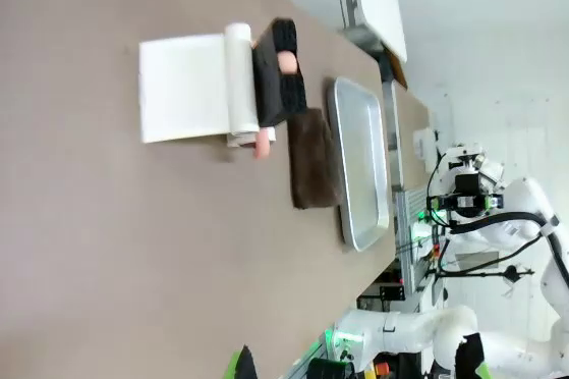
Measured end to end, the cloth is approximately 16 cm.
The table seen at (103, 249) sits 27 cm from the camera.
The table and the cloth seen at (314, 156) are 39 cm apart.
